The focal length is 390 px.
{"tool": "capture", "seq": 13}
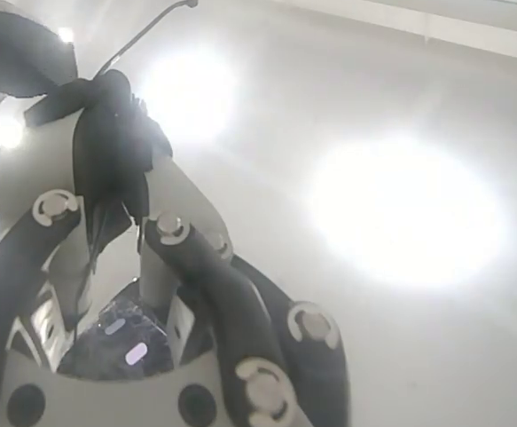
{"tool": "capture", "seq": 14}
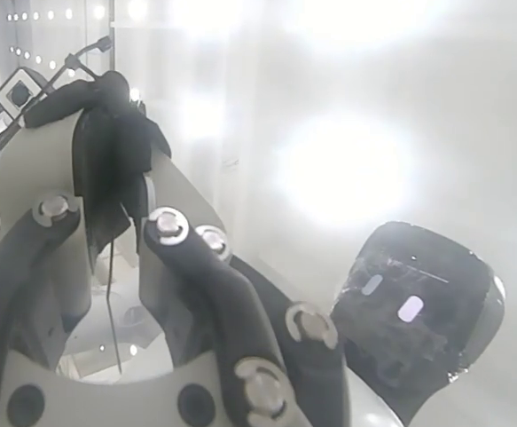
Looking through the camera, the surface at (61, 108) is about 11 centimetres away.
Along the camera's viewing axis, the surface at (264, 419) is 7 centimetres out.
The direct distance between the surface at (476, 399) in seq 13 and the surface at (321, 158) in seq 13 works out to 110 centimetres.
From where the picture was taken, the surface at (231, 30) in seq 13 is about 272 centimetres away.
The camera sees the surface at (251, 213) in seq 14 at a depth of 466 centimetres.
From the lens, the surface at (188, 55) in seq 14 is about 437 centimetres away.
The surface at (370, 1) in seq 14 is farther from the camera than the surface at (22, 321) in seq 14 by 249 centimetres.
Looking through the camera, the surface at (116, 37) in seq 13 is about 304 centimetres away.
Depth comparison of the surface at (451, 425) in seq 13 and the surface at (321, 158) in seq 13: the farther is the surface at (321, 158) in seq 13.
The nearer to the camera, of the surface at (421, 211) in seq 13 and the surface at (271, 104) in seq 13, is the surface at (421, 211) in seq 13.
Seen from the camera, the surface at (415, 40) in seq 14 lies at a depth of 263 centimetres.
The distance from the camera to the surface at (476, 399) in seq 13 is 204 centimetres.
